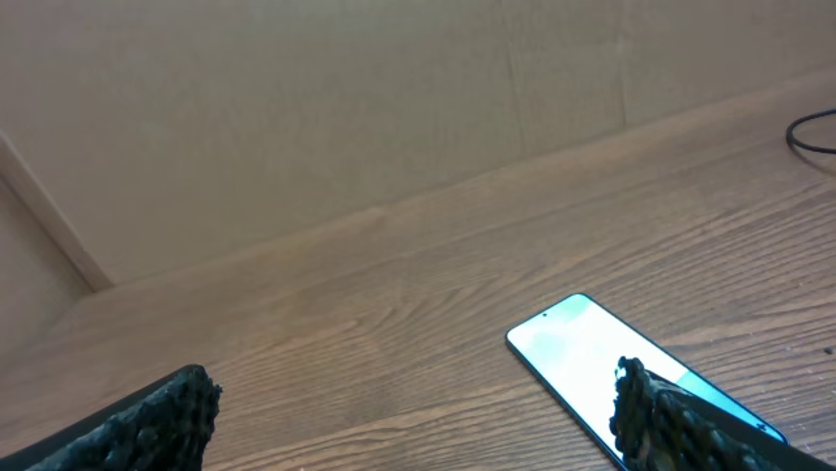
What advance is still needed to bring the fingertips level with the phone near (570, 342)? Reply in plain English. 16.7 centimeters forward.
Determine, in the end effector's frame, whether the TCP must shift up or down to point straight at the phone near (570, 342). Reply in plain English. Shift down.
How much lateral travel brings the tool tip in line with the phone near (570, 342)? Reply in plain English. I'd say 10.8 centimeters right.
